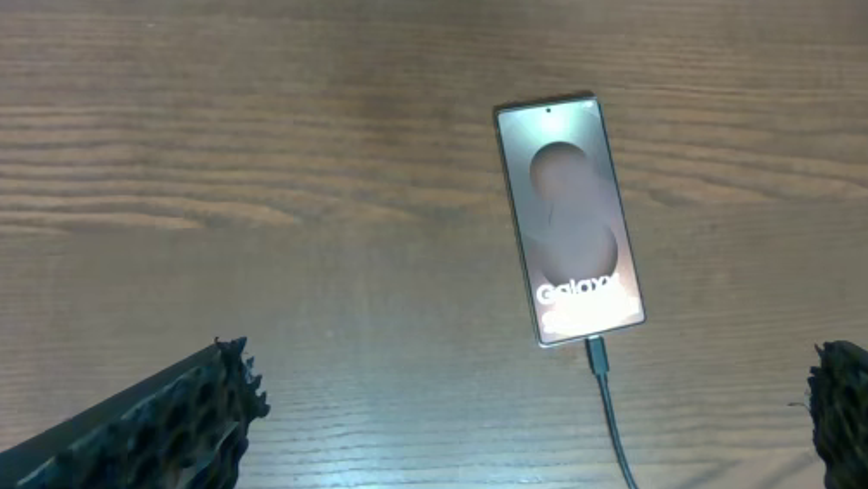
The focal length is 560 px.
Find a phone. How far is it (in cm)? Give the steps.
Pixel: (554, 146)
Edge pixels: (543, 100), (593, 333)
Size in the image = sqrt((593 - 543)^2 + (333 - 100)^2) = 238 px
Actual size ≈ 16.3 cm
Depth = focal length * actual size / size in the image = 560 * 16.3 / 238 = 38.4 cm
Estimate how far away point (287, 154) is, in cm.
36.7
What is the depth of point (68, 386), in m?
0.32
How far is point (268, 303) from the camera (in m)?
0.35
